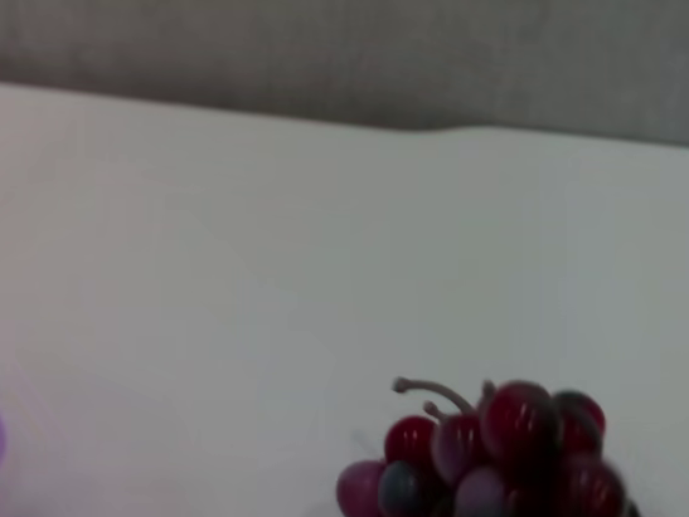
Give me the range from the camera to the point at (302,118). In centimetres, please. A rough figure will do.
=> 54 centimetres
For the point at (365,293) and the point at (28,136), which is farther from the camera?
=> the point at (28,136)
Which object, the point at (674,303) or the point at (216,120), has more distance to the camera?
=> the point at (216,120)
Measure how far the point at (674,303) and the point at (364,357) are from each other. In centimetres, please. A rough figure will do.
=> 15 centimetres
